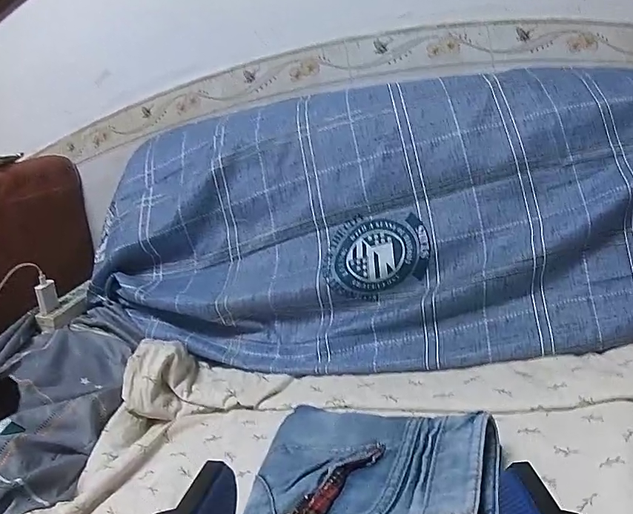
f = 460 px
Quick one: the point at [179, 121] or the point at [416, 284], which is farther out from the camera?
point at [179, 121]

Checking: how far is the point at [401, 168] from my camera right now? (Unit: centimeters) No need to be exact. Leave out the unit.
67

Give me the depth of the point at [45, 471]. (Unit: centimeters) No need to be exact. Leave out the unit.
45

